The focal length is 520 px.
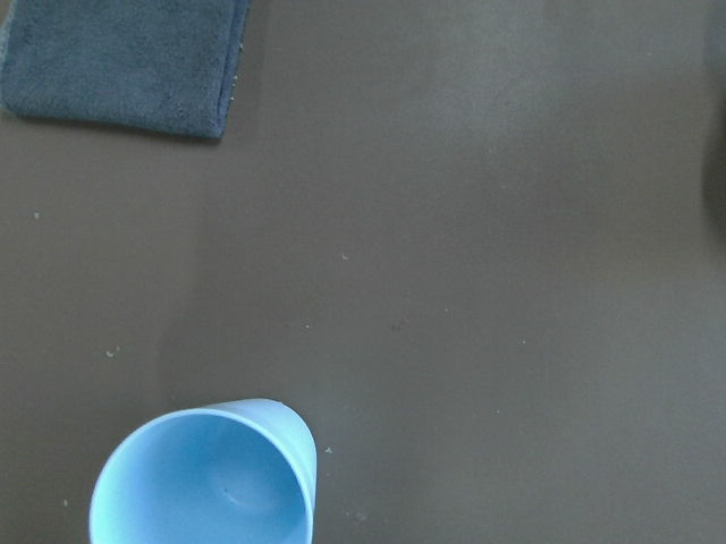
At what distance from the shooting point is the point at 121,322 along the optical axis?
0.271 meters

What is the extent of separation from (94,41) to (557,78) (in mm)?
242

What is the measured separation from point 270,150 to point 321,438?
0.491ft

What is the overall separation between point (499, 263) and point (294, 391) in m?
0.121

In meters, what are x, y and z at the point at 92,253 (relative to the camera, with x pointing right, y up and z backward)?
(-0.143, 0.009, -0.275)

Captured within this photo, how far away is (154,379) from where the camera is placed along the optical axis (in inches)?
10.53

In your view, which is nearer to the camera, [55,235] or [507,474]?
[507,474]

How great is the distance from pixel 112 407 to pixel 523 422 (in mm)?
206

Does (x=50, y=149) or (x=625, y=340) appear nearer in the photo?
(x=625, y=340)

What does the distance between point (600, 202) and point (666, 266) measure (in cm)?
4.5

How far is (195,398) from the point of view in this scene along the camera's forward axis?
26.5cm

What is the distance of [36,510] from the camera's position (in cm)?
26.5

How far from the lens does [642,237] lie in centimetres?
26.1

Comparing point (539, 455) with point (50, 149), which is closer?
point (539, 455)

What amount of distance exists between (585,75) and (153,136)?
0.748ft

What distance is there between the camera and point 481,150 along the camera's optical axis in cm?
26.9

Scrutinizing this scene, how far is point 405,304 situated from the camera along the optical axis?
0.866ft

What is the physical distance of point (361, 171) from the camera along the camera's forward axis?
0.890ft

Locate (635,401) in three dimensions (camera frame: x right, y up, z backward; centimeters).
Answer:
(13.1, -6.4, -25.4)

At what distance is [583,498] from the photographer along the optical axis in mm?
251

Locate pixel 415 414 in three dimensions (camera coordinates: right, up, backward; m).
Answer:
(0.025, -0.071, -0.259)
